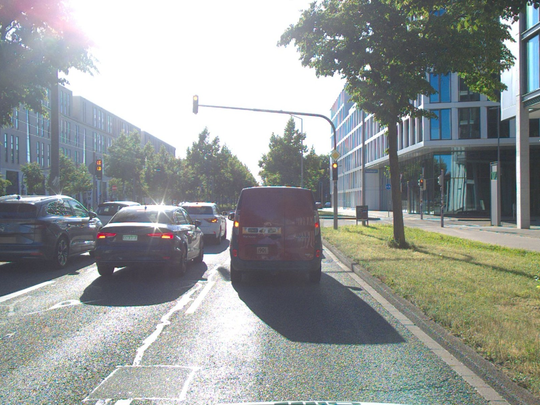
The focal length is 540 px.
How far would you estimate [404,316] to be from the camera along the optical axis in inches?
291

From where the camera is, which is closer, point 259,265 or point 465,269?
point 259,265

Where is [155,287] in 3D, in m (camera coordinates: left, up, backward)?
(2.06, -1.46, -9.90)

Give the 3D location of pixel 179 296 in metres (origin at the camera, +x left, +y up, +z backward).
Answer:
(1.48, -1.45, -8.90)

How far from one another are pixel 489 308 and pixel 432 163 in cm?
5248

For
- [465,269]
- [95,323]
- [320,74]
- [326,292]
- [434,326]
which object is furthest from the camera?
[320,74]

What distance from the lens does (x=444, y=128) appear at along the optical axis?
52156 mm

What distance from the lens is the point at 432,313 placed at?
692cm

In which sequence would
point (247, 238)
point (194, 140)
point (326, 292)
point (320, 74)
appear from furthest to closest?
point (194, 140) → point (320, 74) → point (247, 238) → point (326, 292)

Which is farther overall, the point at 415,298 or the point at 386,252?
the point at 386,252

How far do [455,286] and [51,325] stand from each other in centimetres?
621

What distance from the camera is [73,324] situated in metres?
6.89

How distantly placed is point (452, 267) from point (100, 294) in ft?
23.0

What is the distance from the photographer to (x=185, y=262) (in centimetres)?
1152

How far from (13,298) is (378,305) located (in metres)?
5.76

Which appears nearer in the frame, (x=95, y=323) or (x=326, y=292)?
(x=95, y=323)

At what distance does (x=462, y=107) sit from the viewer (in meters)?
51.6

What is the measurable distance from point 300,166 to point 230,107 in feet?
140

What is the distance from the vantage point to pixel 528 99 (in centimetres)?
3080

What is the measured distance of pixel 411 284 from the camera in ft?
29.6

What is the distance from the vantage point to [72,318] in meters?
7.32

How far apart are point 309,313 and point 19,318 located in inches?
154

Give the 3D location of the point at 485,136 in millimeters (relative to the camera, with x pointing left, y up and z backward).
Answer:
(-20462, 5956, -50996)
